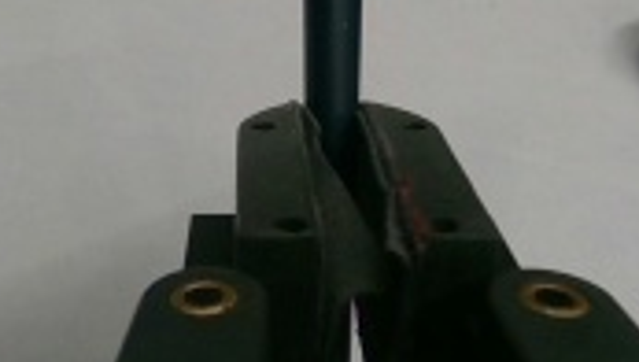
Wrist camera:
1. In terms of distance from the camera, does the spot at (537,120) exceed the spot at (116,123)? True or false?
True
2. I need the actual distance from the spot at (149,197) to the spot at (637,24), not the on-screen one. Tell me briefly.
About 15.4 cm, straight-line.
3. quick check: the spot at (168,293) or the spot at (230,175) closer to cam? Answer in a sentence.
The spot at (168,293) is closer to the camera.
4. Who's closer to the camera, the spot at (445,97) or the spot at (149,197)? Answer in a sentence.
It's the spot at (149,197).
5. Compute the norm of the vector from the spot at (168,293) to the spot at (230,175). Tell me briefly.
Estimated: 8.8 cm.
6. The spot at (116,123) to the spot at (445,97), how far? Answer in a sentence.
It comes to 7.8 cm.
